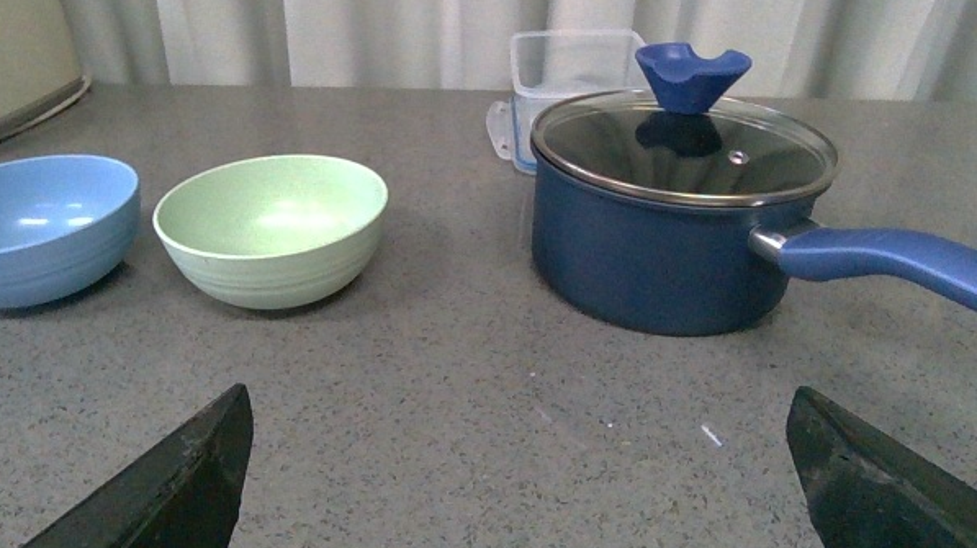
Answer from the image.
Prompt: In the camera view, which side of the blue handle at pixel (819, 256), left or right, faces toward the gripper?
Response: Left

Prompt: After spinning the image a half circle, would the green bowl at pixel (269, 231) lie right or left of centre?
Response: Right

